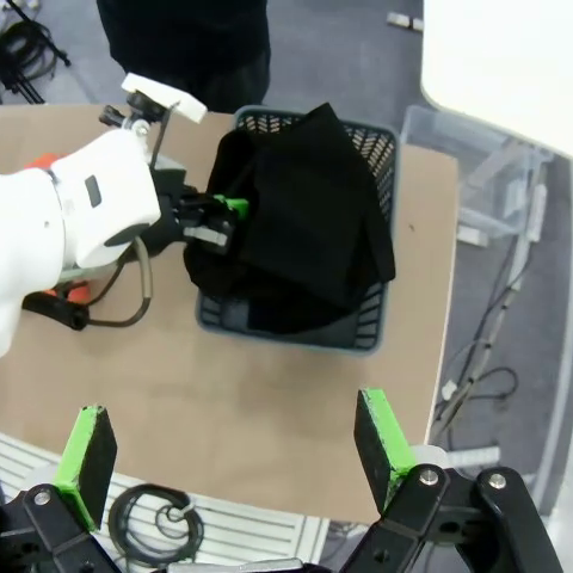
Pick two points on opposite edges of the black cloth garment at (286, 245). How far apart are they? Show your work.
Actual size ≈ 25.1 cm
Edges: (253, 134), (311, 327)
Size in pixels = √((311 − 253)² + (327 − 134)²) = 202 px
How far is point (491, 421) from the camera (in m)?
1.41
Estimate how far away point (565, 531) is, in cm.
113.8
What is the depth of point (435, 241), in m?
0.62
